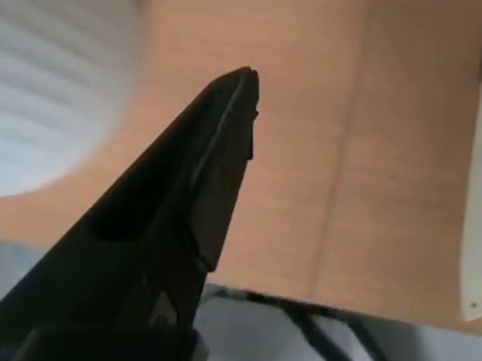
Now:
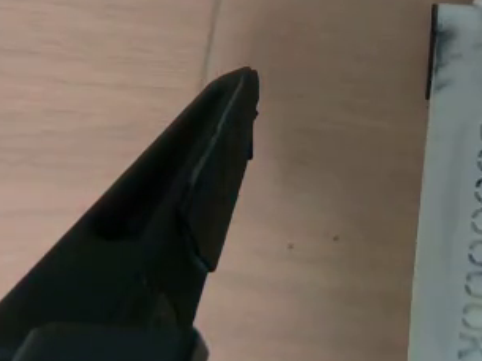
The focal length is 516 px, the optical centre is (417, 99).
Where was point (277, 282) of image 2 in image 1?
[392, 180]
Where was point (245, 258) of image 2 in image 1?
[375, 167]
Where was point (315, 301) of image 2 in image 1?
[413, 192]
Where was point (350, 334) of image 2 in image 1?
[431, 211]
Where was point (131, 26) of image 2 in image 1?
[314, 38]
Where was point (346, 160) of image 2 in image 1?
[433, 117]
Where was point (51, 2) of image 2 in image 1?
[269, 23]
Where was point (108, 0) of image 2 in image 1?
[301, 23]
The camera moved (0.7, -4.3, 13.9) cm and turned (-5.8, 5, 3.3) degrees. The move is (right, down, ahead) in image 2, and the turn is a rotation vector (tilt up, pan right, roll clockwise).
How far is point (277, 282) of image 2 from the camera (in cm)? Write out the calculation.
In image 1: (392, 180)
Lens distortion: small
With the camera's turn undone = (392, 180) rotated by (5.8, -5, -3.3) degrees = (350, 130)
Disparity in y = 130 - 282 = -152 px
Pixels from centre = 130 - 99 = 31 px
Depth = (focal length × move down - pixels from centre × move ahead) / disparity = (516 × (-4.3) - 31 × 13.9) / (-152) = (-2218.8 - 430.9) / (-152) = -2649.7 / (-152) = 17.4 cm
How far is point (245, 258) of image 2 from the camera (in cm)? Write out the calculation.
In image 1: (375, 167)
Lens distortion: small
With the camera's turn undone = (375, 167) rotated by (5.8, -5, -3.3) degrees = (332, 118)
Disparity in y = 118 - 258 = -140 px
Pixels from centre = 118 - 99 = 19 px
Depth = (focal length × move down - pixels from centre × move ahead) / disparity = (516 × (-4.3) - 19 × 13.9) / (-140) = (-2218.8 - 264.1) / (-140) = -2482.9 / (-140) = 17.7 cm
